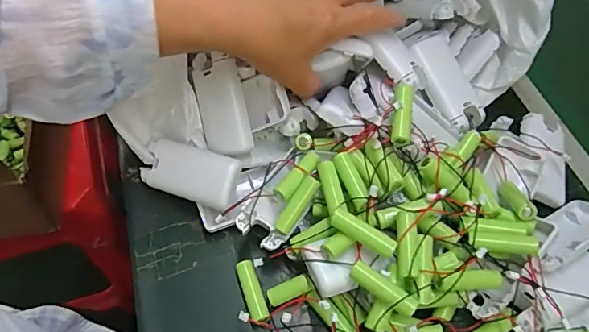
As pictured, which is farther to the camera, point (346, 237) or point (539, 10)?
point (539, 10)

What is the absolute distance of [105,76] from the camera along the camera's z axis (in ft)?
1.062

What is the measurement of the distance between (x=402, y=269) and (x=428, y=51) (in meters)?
0.220

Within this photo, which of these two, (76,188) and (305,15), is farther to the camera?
(76,188)

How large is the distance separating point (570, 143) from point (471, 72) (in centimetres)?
11.7

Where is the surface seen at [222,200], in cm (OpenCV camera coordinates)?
(-5.9, 2.8, 38.4)

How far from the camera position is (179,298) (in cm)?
37.3

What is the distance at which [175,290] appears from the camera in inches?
14.81

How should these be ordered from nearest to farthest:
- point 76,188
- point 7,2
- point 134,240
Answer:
point 7,2
point 134,240
point 76,188

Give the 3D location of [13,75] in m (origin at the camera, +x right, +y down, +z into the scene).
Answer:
(-0.181, -0.058, 0.300)

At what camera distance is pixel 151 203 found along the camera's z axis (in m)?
0.417

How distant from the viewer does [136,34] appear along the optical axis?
12.38 inches

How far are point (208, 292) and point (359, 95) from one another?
0.203 meters

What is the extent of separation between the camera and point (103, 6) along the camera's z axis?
1.002ft

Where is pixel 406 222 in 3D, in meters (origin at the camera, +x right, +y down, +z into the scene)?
(0.080, 0.040, 0.333)

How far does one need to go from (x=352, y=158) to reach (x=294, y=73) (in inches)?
3.26

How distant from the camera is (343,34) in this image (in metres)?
0.381

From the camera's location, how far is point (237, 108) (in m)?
0.401

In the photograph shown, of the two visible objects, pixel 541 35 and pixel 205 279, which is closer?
pixel 205 279

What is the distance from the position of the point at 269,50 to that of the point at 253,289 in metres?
0.184

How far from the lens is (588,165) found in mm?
440

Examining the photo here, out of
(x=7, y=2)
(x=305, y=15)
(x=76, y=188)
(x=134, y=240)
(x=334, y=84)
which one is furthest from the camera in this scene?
(x=76, y=188)

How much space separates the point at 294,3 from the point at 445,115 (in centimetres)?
17.1
